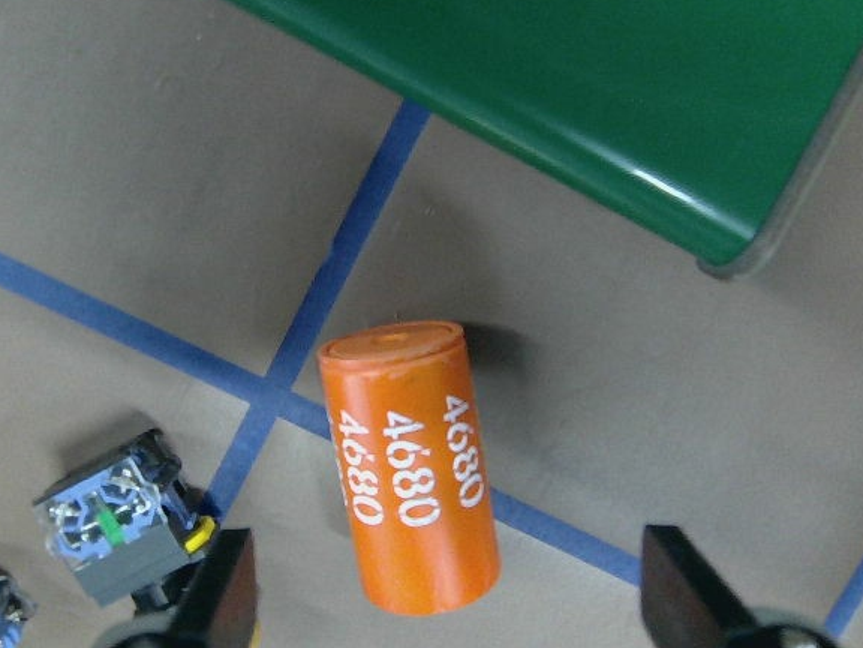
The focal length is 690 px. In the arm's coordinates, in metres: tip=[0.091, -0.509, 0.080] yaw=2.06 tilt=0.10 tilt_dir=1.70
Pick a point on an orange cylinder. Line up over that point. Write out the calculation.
Orange cylinder: at (399, 387)
Spot straight below the gripper: (429, 476)
Error right in the picture: about -0.008 m
Error up in the picture: about 0.027 m
Picture right, in the arm's axes = (cos(yaw), sin(yaw)) = (cos(2.06), sin(2.06)) = (-0.470, 0.883)
Picture up, in the arm's axes = (-sin(yaw), cos(yaw)) = (-0.883, -0.470)
Move = error right * picture right + error up * picture up = -0.008 * (-0.470, 0.883) + 0.027 * (-0.883, -0.470) = (-0.020, -0.020) m
New position = tip + move = (0.091, -0.509) + (-0.020, -0.020) = (0.071, -0.529) m
Distance to move = sqrt((-0.020)^2 + (-0.020)^2) = 0.028 m
Lined up before moving (within 0.02 m)? 0.028 >= 0.02, so no
